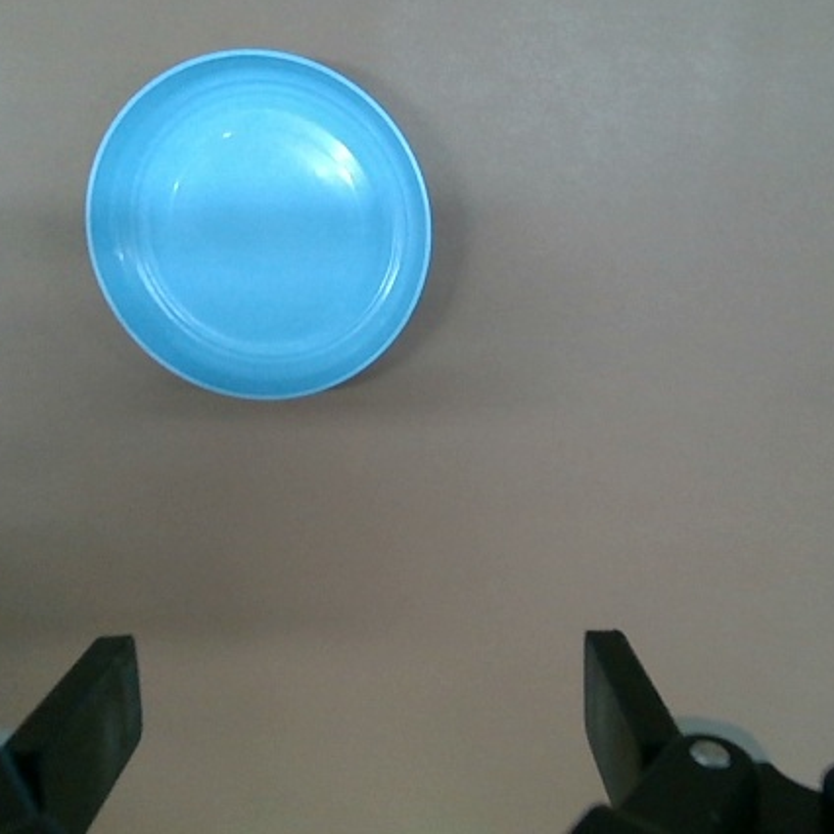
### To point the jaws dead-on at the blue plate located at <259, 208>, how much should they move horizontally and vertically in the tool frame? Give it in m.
The in-plane displacement from the gripper axis to the blue plate located at <259, 208> amounts to 0.08 meters to the left and 0.12 meters up.

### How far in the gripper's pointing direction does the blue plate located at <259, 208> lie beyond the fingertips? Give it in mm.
Roughly 298 millimeters.

